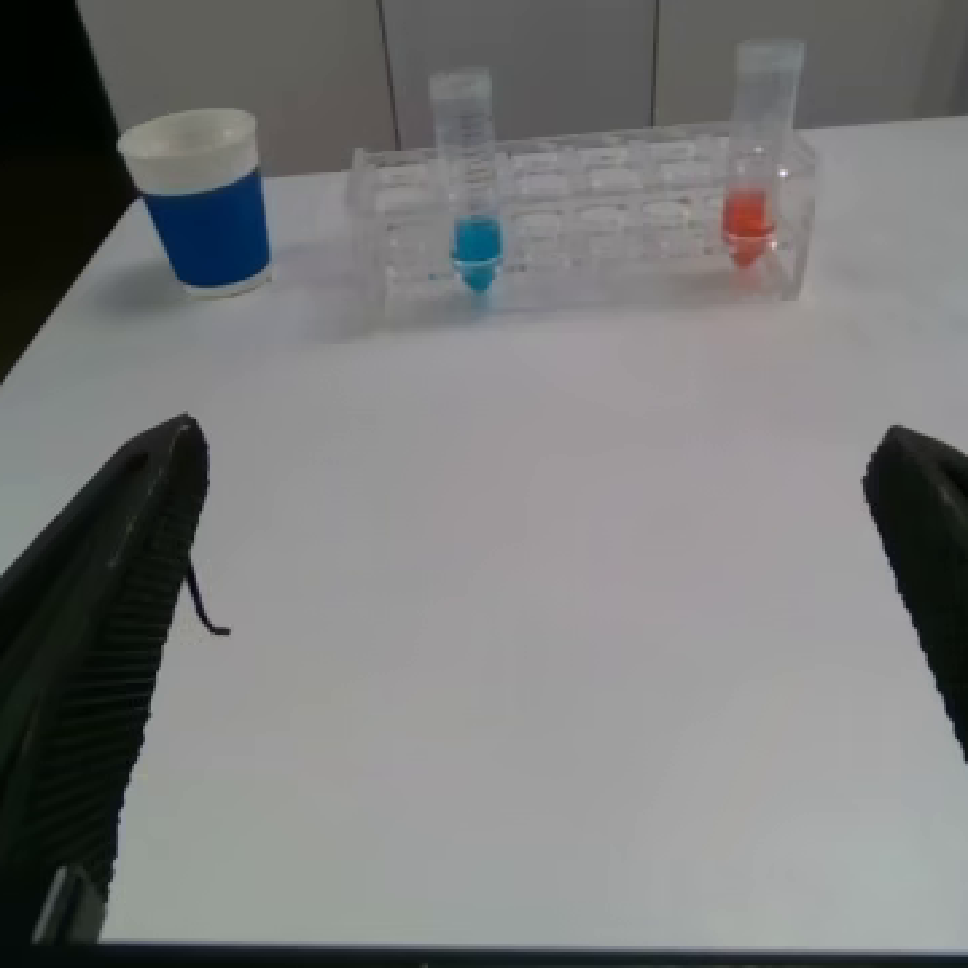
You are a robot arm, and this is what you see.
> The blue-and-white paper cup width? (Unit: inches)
2.6
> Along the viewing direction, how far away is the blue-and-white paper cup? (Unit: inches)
18.3
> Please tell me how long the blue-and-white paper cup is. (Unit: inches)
4.2
